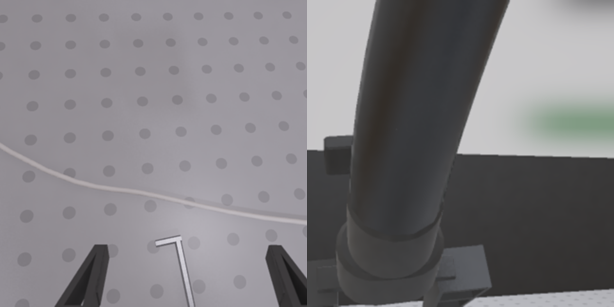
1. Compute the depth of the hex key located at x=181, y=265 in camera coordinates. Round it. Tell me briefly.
Looks like 8 in.
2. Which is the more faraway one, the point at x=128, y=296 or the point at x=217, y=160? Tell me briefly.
The point at x=217, y=160, by depth.
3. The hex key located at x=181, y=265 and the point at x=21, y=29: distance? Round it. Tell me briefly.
Around 8 in.
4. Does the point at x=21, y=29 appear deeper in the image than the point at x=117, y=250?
Yes.
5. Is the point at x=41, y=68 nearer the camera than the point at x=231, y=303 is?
No.
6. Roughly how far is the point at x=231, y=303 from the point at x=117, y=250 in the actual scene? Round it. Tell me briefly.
Around 3 in.
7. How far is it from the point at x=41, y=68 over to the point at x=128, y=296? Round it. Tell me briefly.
They're about 7 in apart.
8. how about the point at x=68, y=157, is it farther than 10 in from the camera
No.
